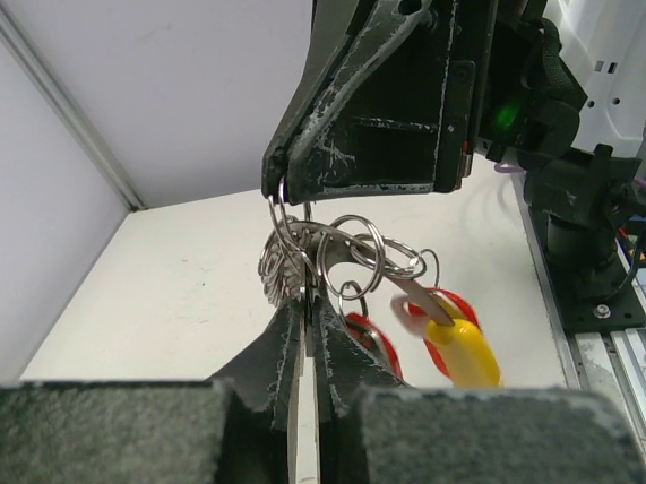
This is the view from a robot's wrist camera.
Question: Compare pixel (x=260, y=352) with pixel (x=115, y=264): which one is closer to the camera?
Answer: Pixel (x=260, y=352).

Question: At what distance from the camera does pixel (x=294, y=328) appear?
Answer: About 11.2 cm.

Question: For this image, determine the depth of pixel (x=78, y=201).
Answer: About 80.4 cm.

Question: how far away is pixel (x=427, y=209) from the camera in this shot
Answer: About 62.0 cm.

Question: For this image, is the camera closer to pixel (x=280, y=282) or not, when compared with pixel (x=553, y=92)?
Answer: Yes.

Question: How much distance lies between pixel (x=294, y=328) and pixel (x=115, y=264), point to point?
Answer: About 74.0 cm.

